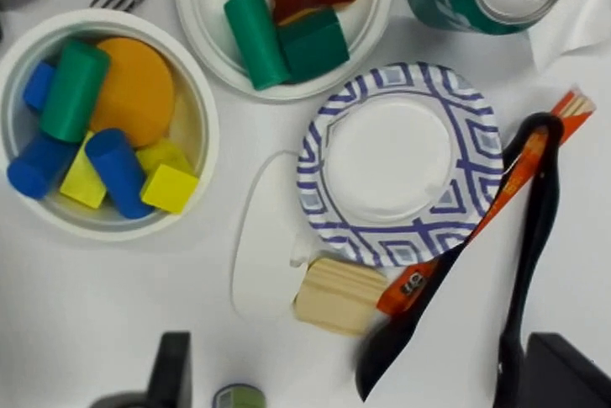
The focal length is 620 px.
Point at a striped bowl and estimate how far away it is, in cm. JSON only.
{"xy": [399, 161], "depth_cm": 48.3}
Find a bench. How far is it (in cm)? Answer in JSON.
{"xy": [101, 292], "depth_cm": 52.9}
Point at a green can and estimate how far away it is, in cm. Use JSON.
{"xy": [450, 8], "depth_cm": 36.0}
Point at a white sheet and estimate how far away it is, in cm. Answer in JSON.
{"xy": [601, 19], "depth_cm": 42.5}
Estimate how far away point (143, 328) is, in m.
0.54
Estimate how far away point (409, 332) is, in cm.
51.7
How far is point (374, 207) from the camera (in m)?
0.50
